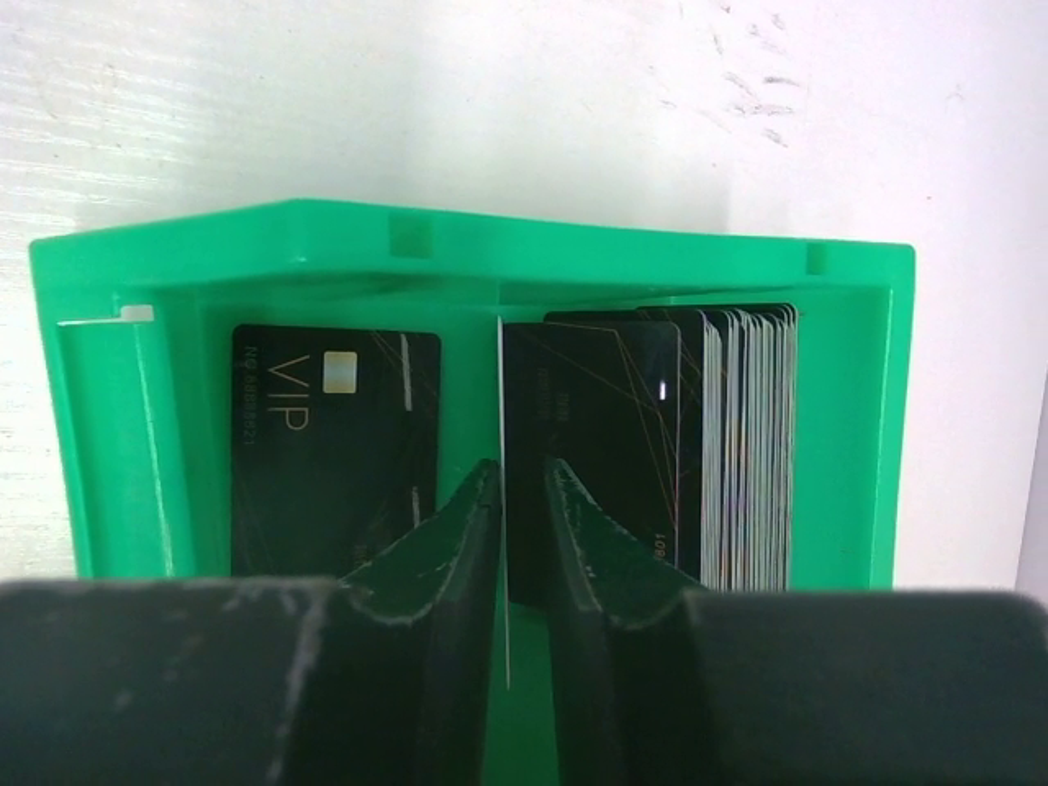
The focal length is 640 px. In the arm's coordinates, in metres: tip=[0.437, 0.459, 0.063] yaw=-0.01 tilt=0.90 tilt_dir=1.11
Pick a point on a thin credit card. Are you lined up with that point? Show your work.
Thin credit card: pixel (336, 408)
Going straight down, the gripper lands at: (453, 449)
Error right in the picture ≈ -0.033 m
Error up in the picture ≈ 0.015 m
Picture right, in the arm's axes = (cos(yaw), sin(yaw)) = (cos(-0.01), sin(-0.01)) = (1.000, -0.010)
Picture up, in the arm's axes = (-sin(yaw), cos(yaw)) = (0.010, 1.000)
Move = error right × picture right + error up × picture up = -0.033 × (1.000, -0.010) + 0.015 × (0.010, 1.000) = (-0.033, 0.015) m
Target = tip + move = (0.437, 0.459) + (-0.033, 0.015) = (0.404, 0.474) m
Distance to move = √((-0.033)² + 0.015²) = 0.036 m
Lined up (within 0.02 m)? 0.036 ≥ 0.02, so no
